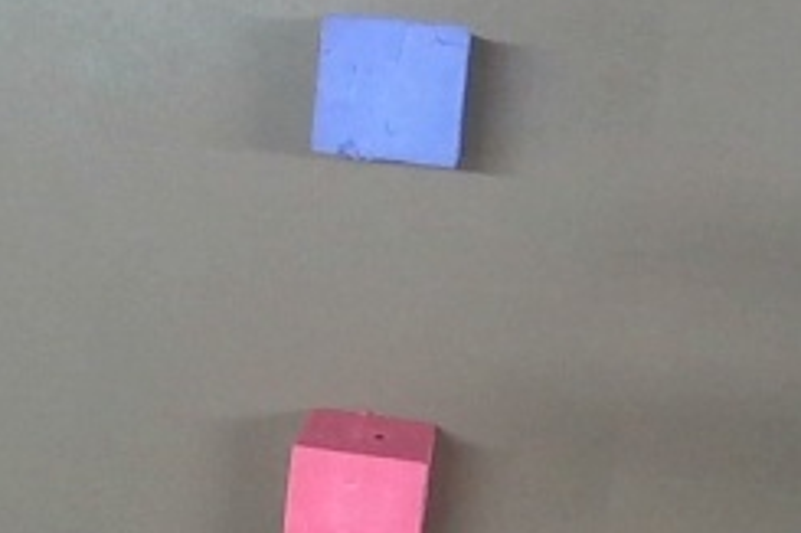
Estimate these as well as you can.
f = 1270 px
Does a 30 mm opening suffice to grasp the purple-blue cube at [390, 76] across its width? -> No.
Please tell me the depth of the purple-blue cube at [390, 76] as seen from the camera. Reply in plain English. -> About 530 mm from the camera.
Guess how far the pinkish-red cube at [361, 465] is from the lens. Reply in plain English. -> The pinkish-red cube at [361, 465] sits about 555 mm away.
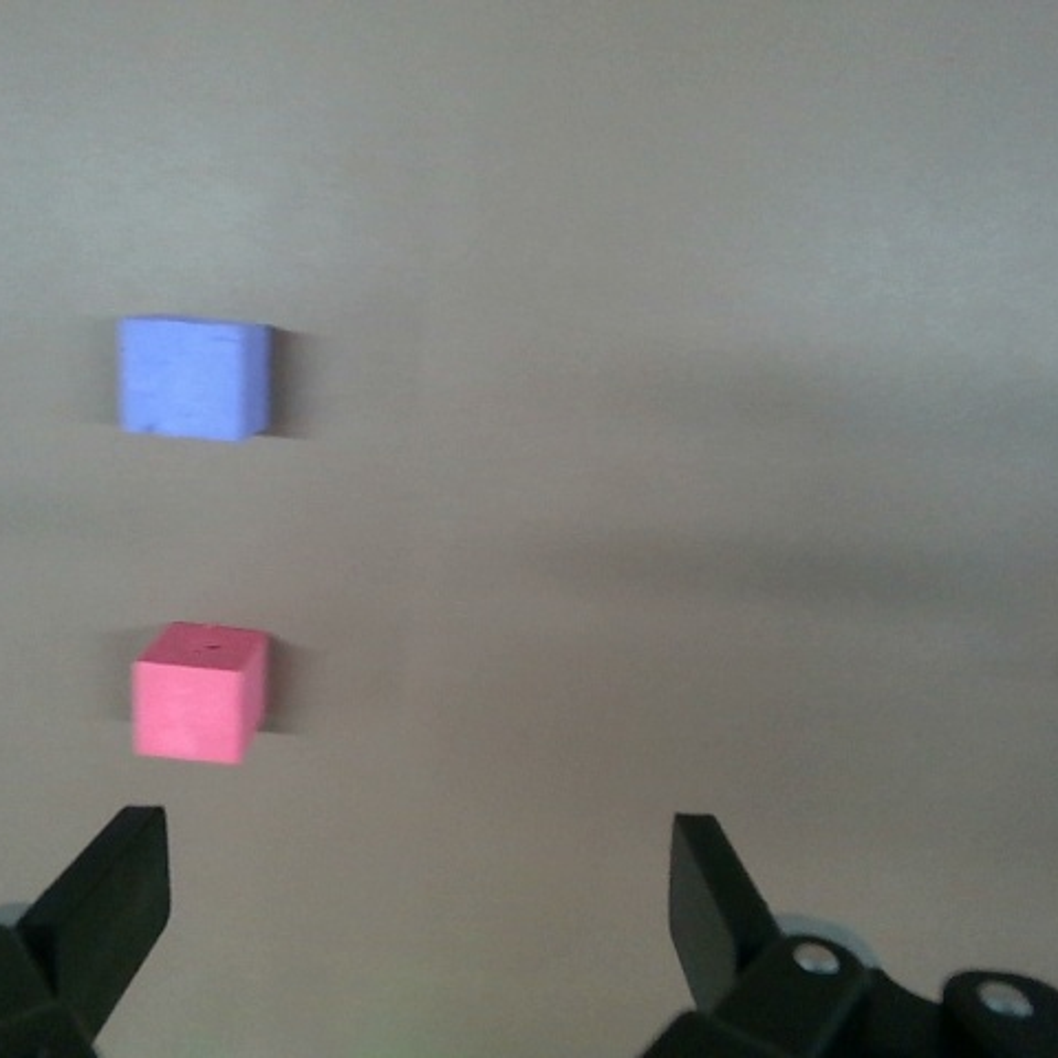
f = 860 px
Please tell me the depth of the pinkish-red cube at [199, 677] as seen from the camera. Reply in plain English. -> About 479 mm from the camera.
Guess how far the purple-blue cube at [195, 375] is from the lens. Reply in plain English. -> The purple-blue cube at [195, 375] sits about 432 mm away.
